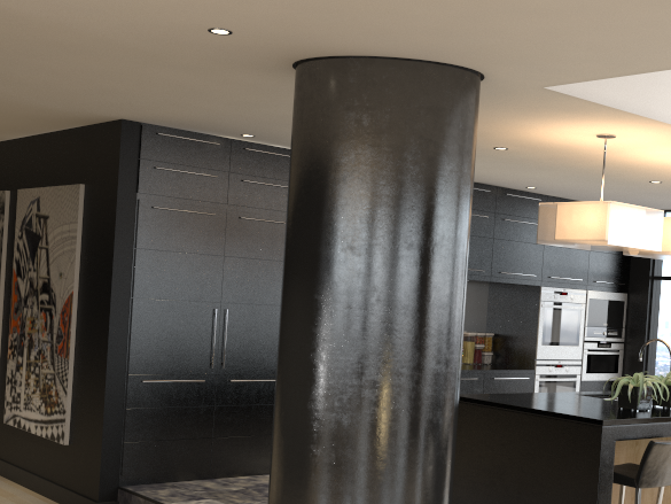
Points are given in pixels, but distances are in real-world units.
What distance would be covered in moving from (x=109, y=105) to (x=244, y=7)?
273 cm

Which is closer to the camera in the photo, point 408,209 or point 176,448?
point 408,209

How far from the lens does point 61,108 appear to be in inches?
268

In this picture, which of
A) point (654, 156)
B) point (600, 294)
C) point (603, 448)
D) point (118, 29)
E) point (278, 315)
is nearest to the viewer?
point (118, 29)

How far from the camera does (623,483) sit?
18.3ft

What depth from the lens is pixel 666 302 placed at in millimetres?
10320

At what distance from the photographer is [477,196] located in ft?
30.0

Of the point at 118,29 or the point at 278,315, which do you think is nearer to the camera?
the point at 118,29

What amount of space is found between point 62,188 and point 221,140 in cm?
124

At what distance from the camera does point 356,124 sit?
4647mm

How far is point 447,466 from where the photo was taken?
4.70 metres

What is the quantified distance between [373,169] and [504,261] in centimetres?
497

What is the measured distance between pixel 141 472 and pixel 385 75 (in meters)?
3.75

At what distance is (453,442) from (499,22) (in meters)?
1.97

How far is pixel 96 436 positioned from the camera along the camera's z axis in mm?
6997

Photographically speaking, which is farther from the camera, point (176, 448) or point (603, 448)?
point (176, 448)

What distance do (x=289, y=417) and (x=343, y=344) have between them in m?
0.44

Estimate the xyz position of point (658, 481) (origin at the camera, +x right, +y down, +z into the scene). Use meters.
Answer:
(1.83, 1.30, 5.57)

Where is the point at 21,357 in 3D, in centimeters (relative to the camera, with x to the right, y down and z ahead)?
(-245, 83, 803)

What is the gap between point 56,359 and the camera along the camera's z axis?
7509 millimetres

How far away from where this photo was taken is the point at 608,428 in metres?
5.36

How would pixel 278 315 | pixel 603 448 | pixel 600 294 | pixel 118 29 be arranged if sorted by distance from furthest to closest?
pixel 600 294
pixel 278 315
pixel 603 448
pixel 118 29

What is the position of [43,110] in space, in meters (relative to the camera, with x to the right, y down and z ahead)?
(-1.94, -0.93, 6.96)
